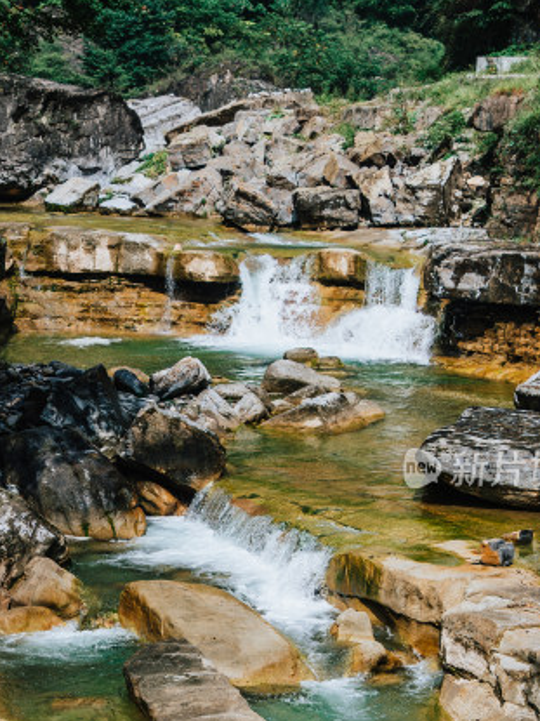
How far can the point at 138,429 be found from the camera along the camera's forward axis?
10752 millimetres

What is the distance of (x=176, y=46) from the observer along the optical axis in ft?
114

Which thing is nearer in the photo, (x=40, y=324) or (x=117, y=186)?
(x=40, y=324)

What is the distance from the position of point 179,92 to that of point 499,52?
9.52 m

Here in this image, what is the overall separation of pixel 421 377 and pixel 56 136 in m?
14.4

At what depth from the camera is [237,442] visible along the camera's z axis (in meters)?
12.0

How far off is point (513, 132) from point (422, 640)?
1246cm

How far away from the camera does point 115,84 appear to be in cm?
3469

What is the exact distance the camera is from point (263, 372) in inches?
588

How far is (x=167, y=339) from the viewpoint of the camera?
57.2 feet

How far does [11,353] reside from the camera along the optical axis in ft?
52.5

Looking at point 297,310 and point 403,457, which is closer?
point 403,457

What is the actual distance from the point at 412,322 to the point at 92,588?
891 cm

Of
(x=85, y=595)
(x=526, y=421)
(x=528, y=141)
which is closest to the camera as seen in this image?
(x=85, y=595)

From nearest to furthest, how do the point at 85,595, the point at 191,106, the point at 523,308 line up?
the point at 85,595
the point at 523,308
the point at 191,106

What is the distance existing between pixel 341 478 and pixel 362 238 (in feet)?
34.2

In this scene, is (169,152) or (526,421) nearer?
(526,421)

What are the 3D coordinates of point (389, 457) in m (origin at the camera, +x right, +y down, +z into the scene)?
(1.15, 0.94, 11.14)

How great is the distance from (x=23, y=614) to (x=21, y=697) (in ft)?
3.74

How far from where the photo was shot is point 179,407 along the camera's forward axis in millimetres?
12577

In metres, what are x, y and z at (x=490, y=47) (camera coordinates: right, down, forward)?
(5.23, -7.42, 28.88)

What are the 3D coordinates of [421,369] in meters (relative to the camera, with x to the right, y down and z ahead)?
(1.99, 0.13, 15.50)

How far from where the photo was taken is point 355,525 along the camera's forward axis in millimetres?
9056
